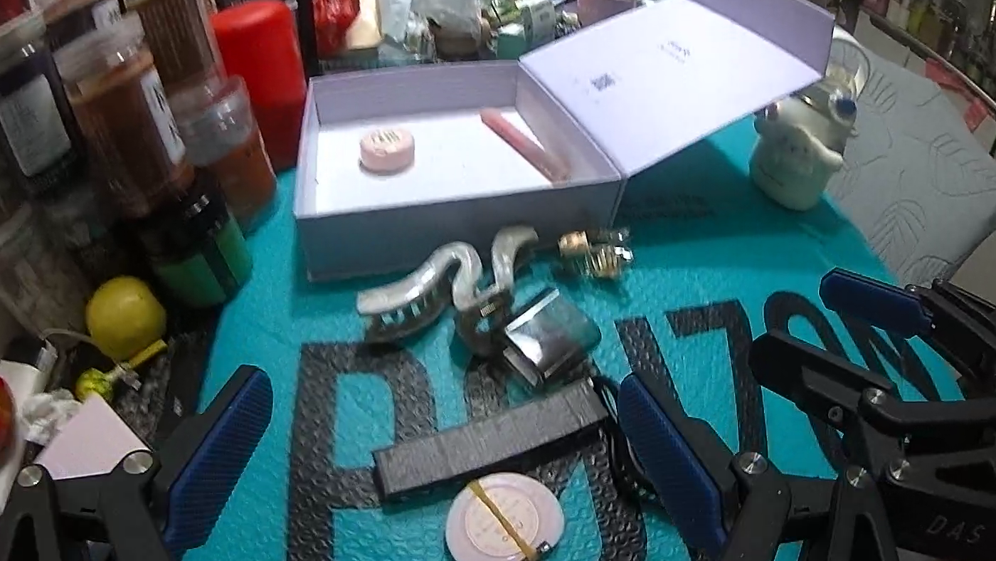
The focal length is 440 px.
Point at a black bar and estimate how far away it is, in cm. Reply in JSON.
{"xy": [493, 441], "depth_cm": 19.5}
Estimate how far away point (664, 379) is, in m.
0.233
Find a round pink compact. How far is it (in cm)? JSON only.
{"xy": [504, 523], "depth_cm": 16.9}
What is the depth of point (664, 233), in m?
0.328
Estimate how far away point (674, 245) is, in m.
0.316
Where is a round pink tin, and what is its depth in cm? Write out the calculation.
Pixel: (387, 149)
Opposite edges: (360, 151), (414, 151)
Span in the image = 414 − 360 = 54 px
Physical span ≈ 4.8 cm
Distance = focal length × physical span ÷ span in the image = 440 × 4.8 ÷ 54 = 39.1 cm
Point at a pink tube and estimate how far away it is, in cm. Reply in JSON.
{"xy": [524, 143], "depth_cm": 39.6}
